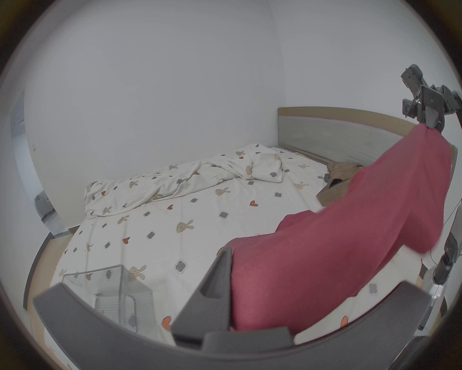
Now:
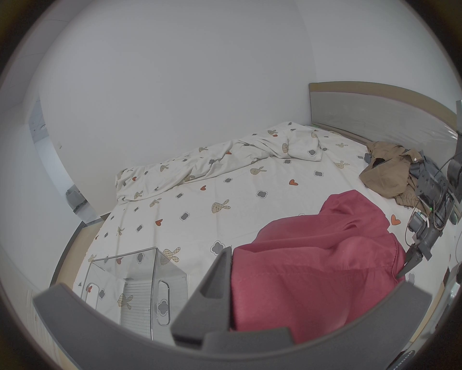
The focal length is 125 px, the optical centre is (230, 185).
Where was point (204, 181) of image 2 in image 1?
[171, 200]
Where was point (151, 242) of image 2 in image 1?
[118, 259]
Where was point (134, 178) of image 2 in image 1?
[103, 193]
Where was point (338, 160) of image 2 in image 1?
[298, 181]
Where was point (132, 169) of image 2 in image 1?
[102, 183]
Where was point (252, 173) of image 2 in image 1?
[217, 193]
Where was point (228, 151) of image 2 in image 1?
[196, 171]
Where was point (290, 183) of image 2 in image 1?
[251, 204]
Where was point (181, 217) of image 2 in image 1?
[147, 236]
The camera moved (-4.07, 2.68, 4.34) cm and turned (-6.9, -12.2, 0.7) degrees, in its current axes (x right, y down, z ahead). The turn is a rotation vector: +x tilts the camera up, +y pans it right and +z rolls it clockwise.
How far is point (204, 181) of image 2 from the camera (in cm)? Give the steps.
In image 1: (171, 200)
Lens distortion: small
Without the rotation = (171, 200) rotated by (6.9, 12.2, -0.7) degrees = (201, 185)
Shift in y = 185 - 181 = 4 px, too small to triangulate
Estimated depth: about 71.3 cm
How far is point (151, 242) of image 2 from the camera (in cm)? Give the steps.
In image 1: (118, 259)
Lens distortion: too large to triangulate
Estimated depth: about 43.2 cm
